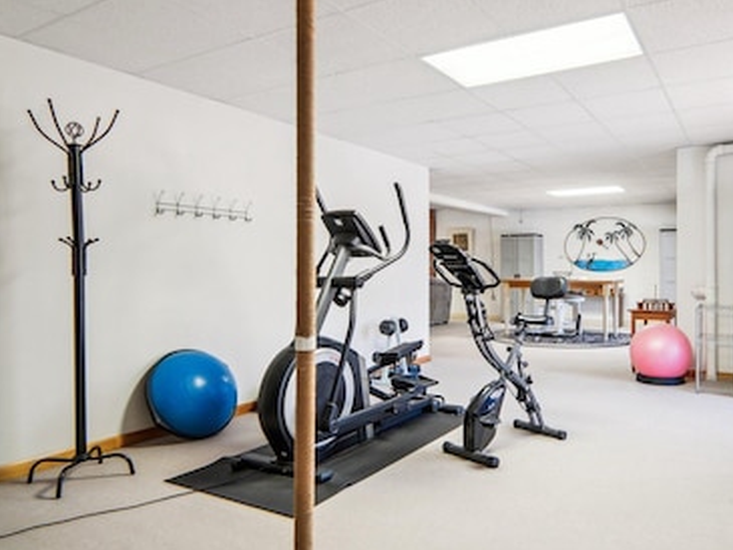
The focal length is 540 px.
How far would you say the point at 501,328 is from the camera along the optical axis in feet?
33.3

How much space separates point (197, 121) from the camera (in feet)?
14.2

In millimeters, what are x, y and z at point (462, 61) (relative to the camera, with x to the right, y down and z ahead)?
(638, -1366, 3401)

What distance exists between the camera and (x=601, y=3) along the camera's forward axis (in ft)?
8.08

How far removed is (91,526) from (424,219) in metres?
5.12

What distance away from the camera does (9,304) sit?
3.43m

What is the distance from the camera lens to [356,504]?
2704 mm

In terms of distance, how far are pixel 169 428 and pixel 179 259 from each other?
1176 mm

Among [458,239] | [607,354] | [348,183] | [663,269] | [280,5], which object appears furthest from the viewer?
[458,239]

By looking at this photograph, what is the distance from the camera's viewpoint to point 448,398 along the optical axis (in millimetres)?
4882

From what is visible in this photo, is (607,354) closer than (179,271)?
No

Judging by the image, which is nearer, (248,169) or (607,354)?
(248,169)

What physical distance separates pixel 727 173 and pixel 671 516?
4166mm

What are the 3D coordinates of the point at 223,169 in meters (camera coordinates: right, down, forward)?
(-1.05, -0.82, 4.48)

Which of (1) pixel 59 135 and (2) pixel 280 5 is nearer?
(2) pixel 280 5

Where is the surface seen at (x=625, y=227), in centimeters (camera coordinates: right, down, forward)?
(538, -98, 1036)

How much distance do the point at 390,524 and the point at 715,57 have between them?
3226 millimetres

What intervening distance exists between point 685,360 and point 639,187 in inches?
165

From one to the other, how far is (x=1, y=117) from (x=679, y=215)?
567 cm

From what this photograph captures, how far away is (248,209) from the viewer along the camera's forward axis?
182 inches

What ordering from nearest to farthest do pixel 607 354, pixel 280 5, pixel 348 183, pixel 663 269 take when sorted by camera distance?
1. pixel 280 5
2. pixel 348 183
3. pixel 607 354
4. pixel 663 269

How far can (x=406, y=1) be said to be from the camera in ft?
8.69

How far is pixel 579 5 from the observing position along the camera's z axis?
8.21 ft
